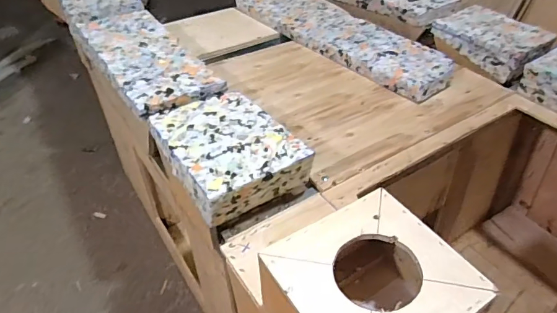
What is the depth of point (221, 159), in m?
0.628
